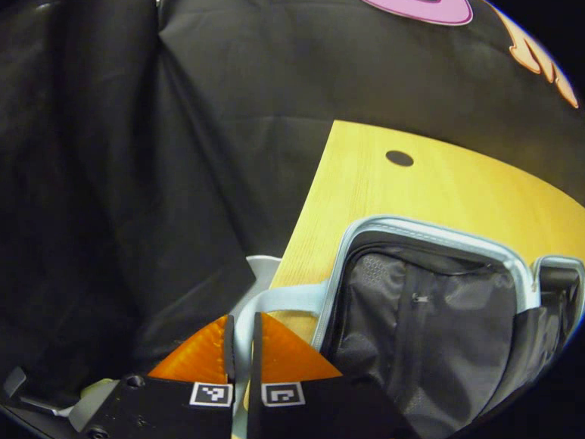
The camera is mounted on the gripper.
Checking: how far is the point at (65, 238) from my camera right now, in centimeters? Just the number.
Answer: 35.0
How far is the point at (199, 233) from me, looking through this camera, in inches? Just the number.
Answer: 25.4
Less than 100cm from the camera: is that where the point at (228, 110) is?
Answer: Yes.
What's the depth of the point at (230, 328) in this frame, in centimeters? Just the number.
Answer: 11.0
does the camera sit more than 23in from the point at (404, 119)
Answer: No.
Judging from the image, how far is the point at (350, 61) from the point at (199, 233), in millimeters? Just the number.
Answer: 622
